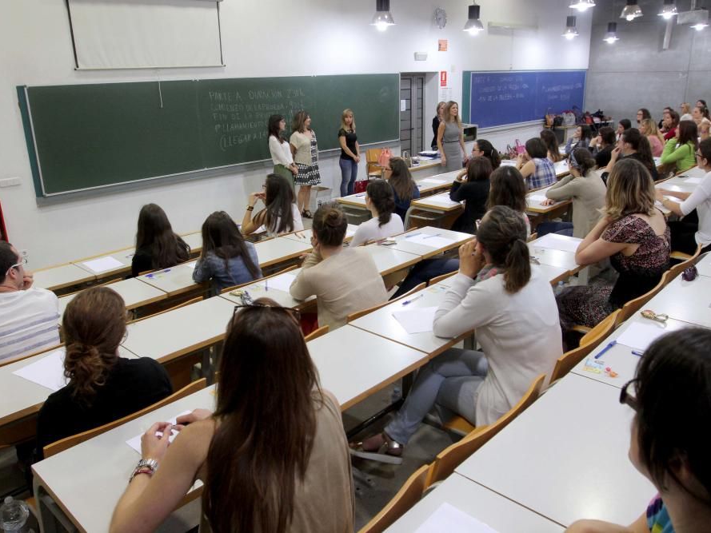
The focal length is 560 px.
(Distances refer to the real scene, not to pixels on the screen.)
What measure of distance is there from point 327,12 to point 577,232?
198 inches

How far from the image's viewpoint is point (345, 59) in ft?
27.5

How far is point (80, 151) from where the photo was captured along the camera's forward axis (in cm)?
588

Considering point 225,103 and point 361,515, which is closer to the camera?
point 361,515

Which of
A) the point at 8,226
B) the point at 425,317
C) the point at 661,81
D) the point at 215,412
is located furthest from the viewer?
the point at 661,81

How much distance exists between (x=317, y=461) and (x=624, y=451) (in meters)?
1.05

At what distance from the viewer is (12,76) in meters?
5.29

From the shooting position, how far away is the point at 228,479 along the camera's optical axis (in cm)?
129

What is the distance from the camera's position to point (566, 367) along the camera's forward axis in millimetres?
2392

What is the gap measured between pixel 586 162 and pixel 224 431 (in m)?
4.59

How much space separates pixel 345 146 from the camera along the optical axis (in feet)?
27.1

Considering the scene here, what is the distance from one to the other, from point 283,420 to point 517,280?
143cm

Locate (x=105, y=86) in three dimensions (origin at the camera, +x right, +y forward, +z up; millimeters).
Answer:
(-2652, 5910, 1912)

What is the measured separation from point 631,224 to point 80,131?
208 inches

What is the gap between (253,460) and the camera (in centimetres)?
130

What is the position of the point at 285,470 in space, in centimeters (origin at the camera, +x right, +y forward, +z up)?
(-17, 133, -49)

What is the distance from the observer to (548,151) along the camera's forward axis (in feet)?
22.4

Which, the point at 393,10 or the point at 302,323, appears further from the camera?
the point at 393,10

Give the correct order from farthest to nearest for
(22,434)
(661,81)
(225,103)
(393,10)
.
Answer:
(661,81)
(393,10)
(225,103)
(22,434)

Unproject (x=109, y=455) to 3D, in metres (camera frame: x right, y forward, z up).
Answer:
(-0.82, 1.87, -0.64)

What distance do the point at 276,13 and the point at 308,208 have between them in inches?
106

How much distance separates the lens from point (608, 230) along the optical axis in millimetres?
3326

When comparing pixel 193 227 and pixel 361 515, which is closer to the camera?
pixel 361 515
